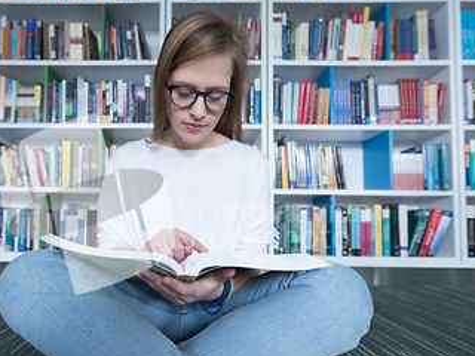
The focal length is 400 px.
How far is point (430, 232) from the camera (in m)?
2.09
